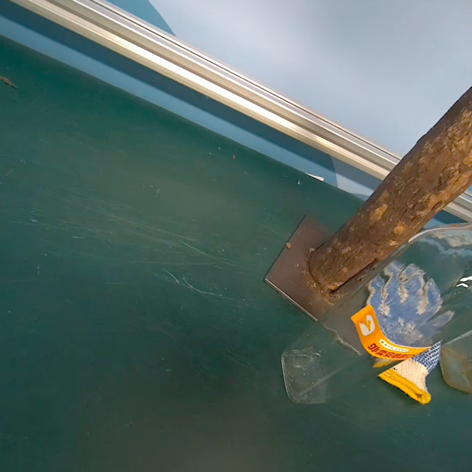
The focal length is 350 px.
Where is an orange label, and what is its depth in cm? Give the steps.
Position in the image: (383, 349)
Opposite edges: (351, 316), (409, 357)
Span in pixels = √((409 - 351)² + (357 - 316)²) = 71 px
Physical span ≈ 4.8 cm
Depth = focal length · physical span / span in pixels = 350 · 4.8 / 71 = 23.7 cm
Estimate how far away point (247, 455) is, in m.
0.292
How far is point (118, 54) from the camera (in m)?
0.412
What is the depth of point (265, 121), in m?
0.447
